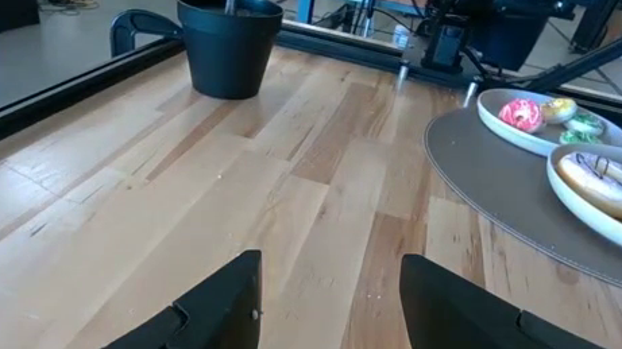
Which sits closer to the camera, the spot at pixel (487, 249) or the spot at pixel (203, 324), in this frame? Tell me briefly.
The spot at pixel (203, 324) is closest.
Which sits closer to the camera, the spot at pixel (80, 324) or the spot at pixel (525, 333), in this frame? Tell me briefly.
The spot at pixel (525, 333) is closest.
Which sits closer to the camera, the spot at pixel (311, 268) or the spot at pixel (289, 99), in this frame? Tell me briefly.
The spot at pixel (311, 268) is closest.
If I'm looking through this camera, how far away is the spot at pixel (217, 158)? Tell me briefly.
16.3in or so.
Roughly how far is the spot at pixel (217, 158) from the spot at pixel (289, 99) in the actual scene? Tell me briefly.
~7.3in
